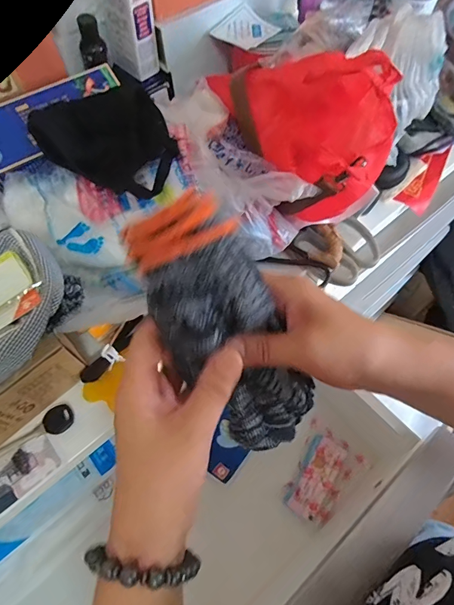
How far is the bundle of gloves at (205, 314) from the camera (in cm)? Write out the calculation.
Opposite edges: (159, 209), (279, 444)
Real size ≈ 16.3 cm
Size in pixels = √((279 - 159)² + (444 - 209)²) = 264 px
Focal length ≈ 390 px
Depth = focal length × real size / size in pixels = 390 × 16.3 / 264 = 24.1 cm
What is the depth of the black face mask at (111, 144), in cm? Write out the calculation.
Opposite edges: (89, 95), (146, 200)
Real size ≈ 10.8 cm
Size in pixels = √((146 - 89)² + (200 - 95)²) = 119 px
Depth = focal length × real size / size in pixels = 390 × 10.8 / 119 = 35.4 cm
